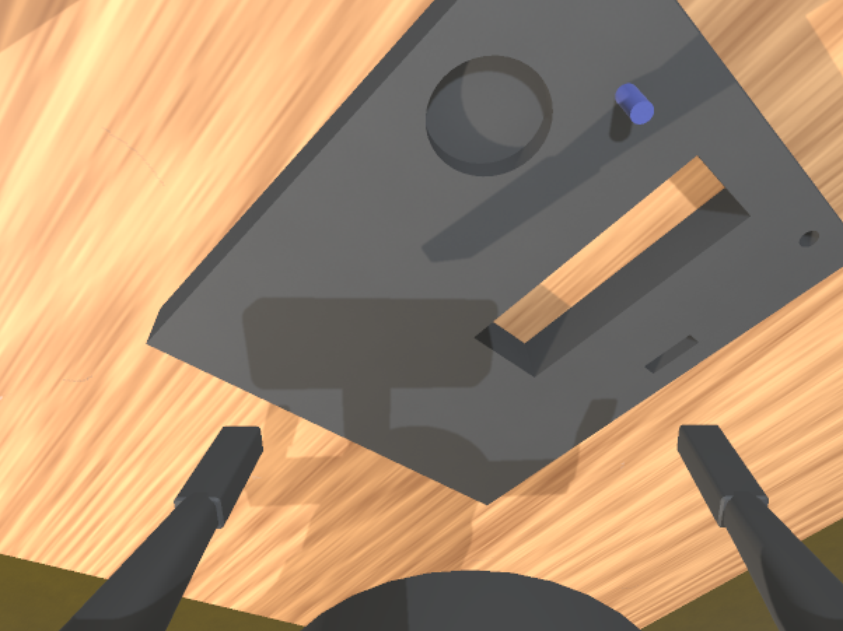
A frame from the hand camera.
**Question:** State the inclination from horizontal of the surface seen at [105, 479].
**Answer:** 0 degrees.

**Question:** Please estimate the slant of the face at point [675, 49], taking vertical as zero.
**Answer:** 90 degrees.

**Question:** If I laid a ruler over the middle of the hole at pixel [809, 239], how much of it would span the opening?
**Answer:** 0.6 centimeters.

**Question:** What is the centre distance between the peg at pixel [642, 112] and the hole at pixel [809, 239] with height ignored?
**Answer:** 8.3 centimeters.

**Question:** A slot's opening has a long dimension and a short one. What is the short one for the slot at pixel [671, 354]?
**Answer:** 0.6 centimeters.

